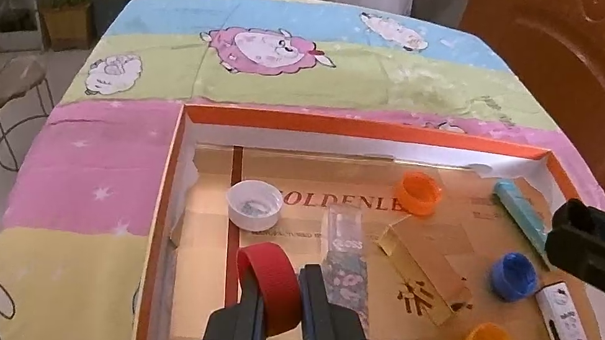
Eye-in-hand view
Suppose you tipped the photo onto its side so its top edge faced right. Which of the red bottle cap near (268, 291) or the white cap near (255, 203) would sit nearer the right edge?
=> the white cap
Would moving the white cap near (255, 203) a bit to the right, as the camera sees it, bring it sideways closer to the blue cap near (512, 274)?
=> yes
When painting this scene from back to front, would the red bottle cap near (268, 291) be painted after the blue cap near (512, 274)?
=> yes
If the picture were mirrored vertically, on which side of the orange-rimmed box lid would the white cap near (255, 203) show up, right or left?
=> left
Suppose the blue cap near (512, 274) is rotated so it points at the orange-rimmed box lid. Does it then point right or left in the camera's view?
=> left
